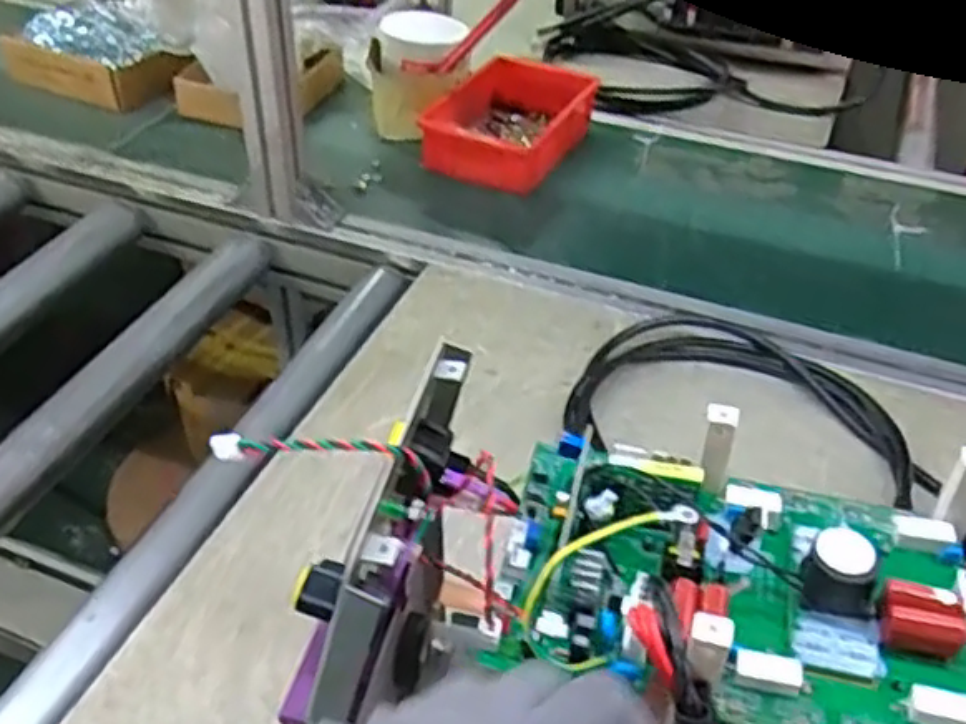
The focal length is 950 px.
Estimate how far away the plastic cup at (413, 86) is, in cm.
104.4
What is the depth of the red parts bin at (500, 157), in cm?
101.1
